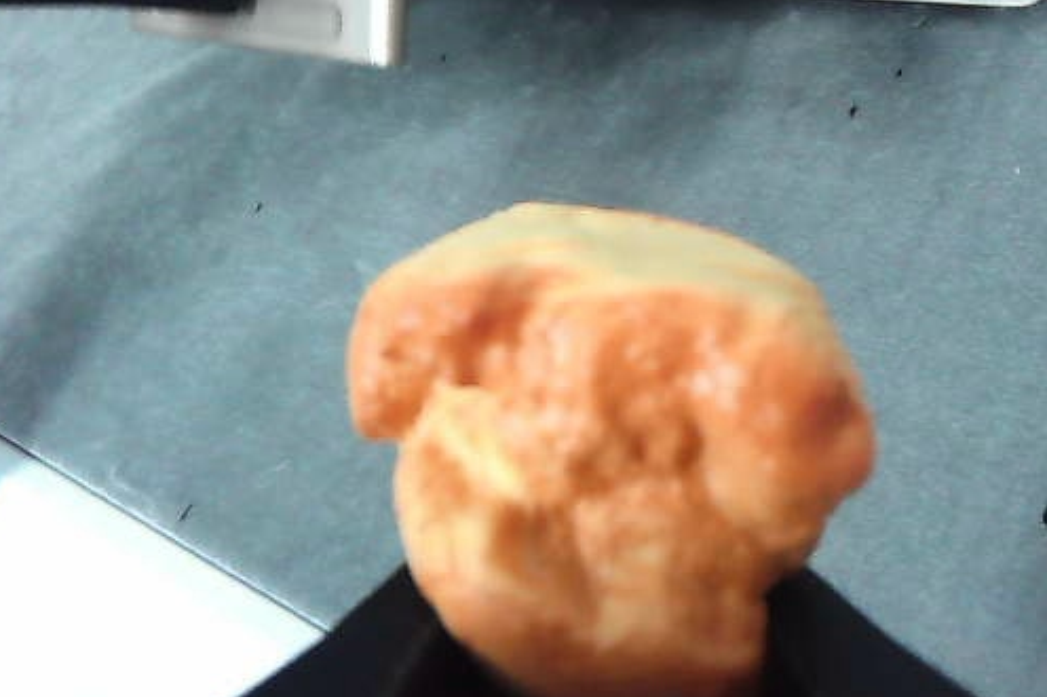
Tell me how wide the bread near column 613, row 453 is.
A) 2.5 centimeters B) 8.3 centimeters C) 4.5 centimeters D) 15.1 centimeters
C)
